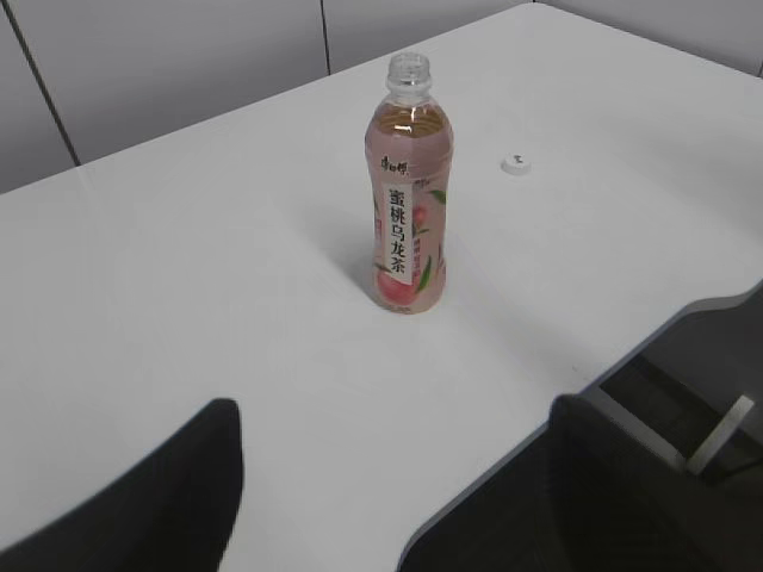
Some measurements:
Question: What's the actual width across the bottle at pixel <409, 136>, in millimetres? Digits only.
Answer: 53

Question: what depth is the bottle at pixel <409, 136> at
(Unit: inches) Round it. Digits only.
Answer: 15

